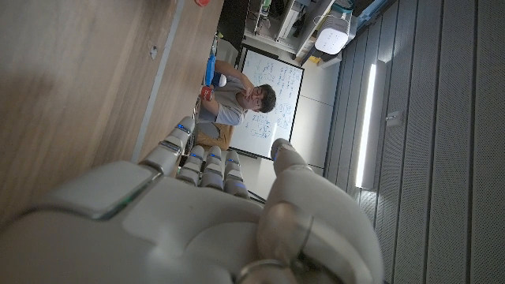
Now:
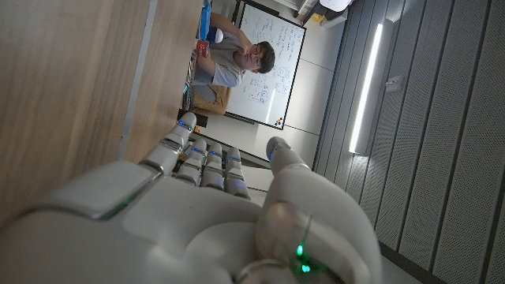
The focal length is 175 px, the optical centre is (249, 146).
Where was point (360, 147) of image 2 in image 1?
[367, 182]
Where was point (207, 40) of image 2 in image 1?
[211, 85]
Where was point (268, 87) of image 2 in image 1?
[270, 123]
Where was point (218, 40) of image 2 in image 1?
[221, 84]
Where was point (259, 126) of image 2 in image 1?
[262, 160]
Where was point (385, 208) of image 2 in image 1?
[402, 251]
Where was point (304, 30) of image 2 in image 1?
[302, 70]
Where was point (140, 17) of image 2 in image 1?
[145, 93]
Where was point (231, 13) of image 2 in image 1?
[234, 58]
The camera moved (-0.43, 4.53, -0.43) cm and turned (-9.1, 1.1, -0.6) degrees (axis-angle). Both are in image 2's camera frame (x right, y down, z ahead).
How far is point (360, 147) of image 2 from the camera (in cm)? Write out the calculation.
In image 1: (367, 182)
Lens distortion: small
With the camera's turn undone = (367, 182) rotated by (9.1, -1.1, 0.6) degrees = (360, 155)
Parallax in y = 155 - 147 = 8 px, too small to triangulate
Estimated depth ≈ 171.3 cm
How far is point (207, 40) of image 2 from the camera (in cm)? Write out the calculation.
In image 1: (211, 85)
Lens distortion: small, but non-square pixels can throw off triangulation
Estimated depth ≈ 103.6 cm
